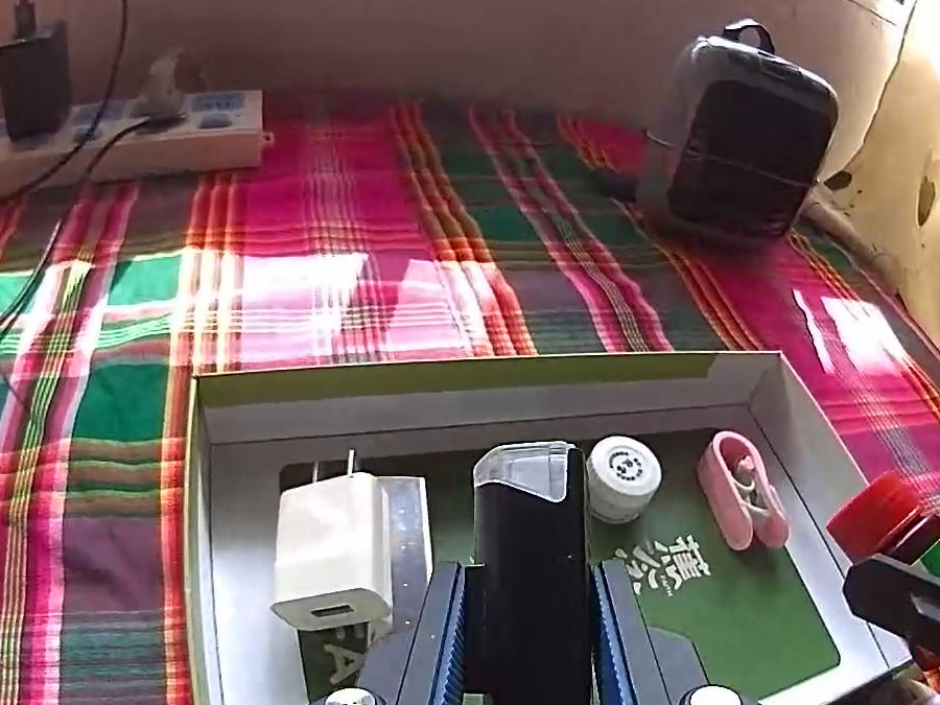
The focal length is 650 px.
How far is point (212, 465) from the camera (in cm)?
20.6
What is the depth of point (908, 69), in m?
0.47
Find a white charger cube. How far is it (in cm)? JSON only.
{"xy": [335, 523], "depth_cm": 17.6}
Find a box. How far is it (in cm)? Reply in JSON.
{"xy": [771, 621], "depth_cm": 22.0}
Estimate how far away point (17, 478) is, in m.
0.18
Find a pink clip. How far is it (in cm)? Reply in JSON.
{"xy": [735, 486], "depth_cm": 23.7}
